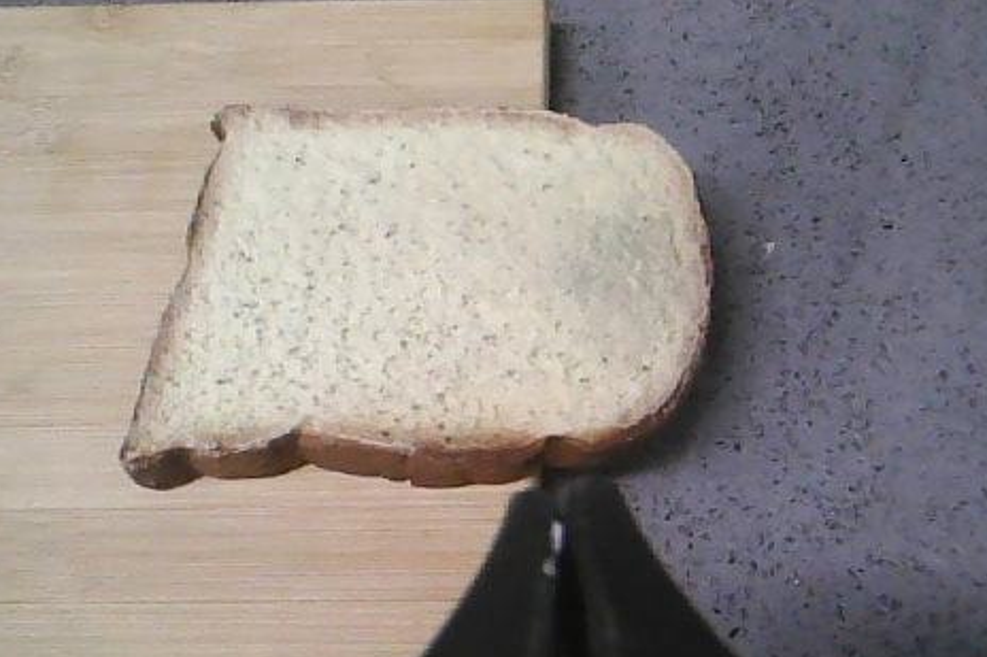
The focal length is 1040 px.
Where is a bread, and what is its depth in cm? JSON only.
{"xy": [426, 294], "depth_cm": 26.7}
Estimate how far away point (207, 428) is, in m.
0.249
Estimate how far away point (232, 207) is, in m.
0.285
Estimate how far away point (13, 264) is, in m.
0.298
